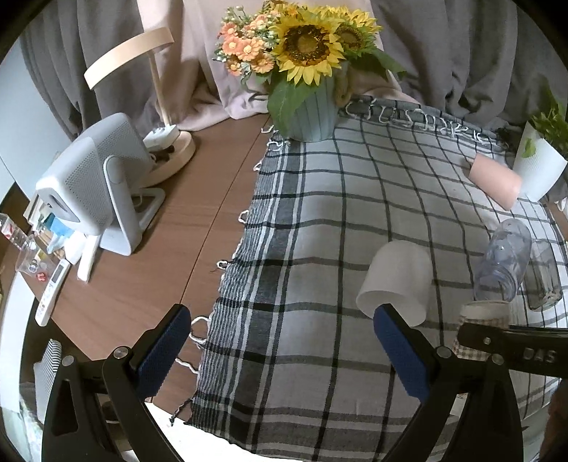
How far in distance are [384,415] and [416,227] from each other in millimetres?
227

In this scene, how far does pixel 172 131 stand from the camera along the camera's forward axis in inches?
16.45

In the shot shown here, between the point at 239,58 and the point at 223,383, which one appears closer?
the point at 223,383

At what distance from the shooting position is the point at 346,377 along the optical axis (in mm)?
169

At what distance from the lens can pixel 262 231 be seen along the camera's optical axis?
27.7 cm

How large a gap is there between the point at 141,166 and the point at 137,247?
128mm

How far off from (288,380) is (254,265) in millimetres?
132

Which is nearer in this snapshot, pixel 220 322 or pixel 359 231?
pixel 220 322

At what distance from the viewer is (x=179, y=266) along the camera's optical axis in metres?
0.27

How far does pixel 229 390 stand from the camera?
0.562 feet

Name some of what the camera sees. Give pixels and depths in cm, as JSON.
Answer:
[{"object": "checked cloth", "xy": [320, 221], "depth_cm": 27.8}, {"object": "ribbed blue vase", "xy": [310, 112], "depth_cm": 34.0}, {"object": "brown wooden table", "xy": [147, 286], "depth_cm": 25.6}]

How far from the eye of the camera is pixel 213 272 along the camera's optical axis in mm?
258

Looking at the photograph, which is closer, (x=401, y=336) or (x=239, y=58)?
(x=401, y=336)

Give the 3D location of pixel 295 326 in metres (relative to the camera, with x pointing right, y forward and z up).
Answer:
(0.011, 0.206, -0.094)

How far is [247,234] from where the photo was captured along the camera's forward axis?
0.925 feet

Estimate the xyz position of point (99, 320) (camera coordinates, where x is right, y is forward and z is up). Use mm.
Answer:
(-276, 228, -129)

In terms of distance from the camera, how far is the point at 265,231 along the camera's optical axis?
27.6 centimetres

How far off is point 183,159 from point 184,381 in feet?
1.27
